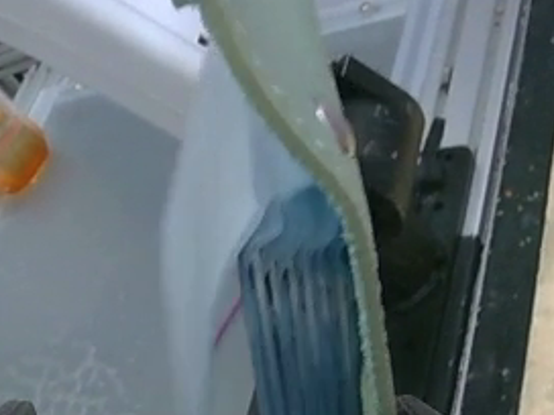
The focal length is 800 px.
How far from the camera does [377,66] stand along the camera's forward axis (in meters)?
0.657

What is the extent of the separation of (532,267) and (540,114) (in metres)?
0.120

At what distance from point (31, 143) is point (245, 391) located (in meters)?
0.410

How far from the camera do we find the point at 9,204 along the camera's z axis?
811mm

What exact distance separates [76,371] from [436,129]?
0.323 metres

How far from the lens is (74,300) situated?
661mm

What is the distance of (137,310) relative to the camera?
0.615 meters

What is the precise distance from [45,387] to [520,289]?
0.364 meters

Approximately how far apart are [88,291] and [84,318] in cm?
2.7

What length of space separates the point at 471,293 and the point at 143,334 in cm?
24.5

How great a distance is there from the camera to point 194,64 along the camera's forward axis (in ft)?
1.212

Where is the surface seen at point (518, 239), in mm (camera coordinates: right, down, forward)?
(146, 21, 502)

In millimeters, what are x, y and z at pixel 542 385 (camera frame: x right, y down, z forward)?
(141, 95, 427)

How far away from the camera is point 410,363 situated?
0.466 m

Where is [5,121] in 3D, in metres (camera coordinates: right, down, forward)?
(-0.264, -0.083, 0.774)

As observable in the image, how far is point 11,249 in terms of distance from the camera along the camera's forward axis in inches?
29.93

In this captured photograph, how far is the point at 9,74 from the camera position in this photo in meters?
0.998

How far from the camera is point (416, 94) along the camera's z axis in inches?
24.08
